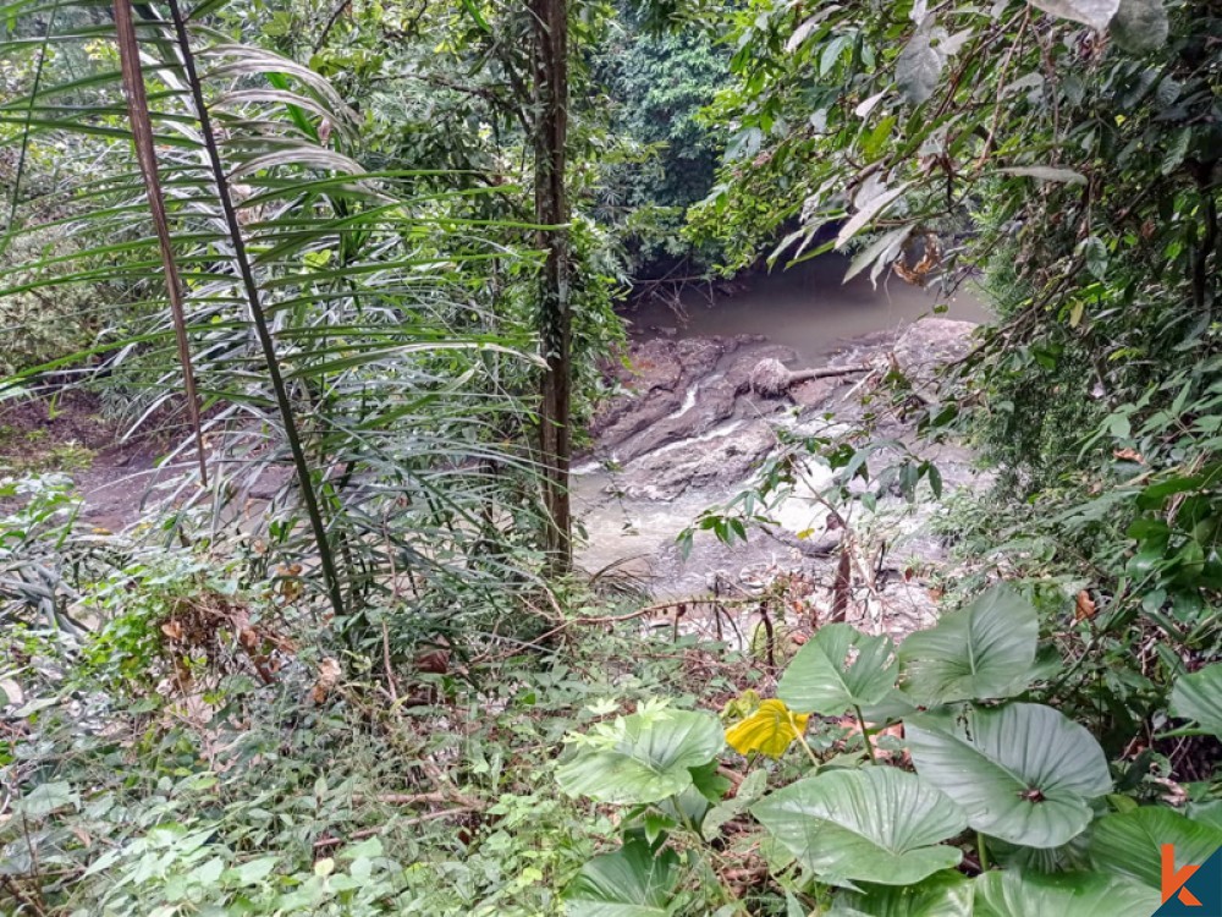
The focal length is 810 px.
[INFO] the taro leaf near column 864, row 825 depth estimate: 150 cm
[INFO] the spot at pixel column 1011, row 750 observed depth: 152 cm
[INFO] measured distance the spot at pixel column 161, row 648 to the taro leaf near column 864, row 825: 161 cm
[INFO] camera range to the spot at pixel column 1145, row 82: 171 cm
[INFO] the spot at pixel column 161, row 648 vs the spot at pixel column 675, row 750 closest: the spot at pixel column 675, row 750
[INFO] range the spot at pixel column 1011, row 750 to the spot at pixel column 1145, row 82: 140 cm
